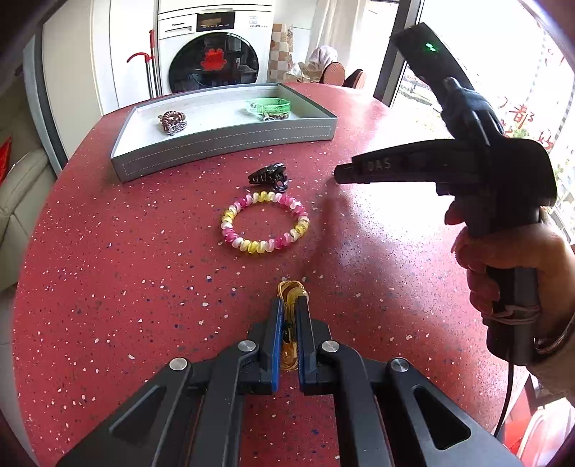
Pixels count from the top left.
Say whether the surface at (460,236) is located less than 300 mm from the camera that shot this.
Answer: Yes
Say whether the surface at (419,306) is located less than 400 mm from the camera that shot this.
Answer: Yes
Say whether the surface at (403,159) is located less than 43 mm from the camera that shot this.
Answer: No
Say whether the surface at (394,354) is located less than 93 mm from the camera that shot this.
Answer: No
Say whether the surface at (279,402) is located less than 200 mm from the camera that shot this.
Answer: Yes
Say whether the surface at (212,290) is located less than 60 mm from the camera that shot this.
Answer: No
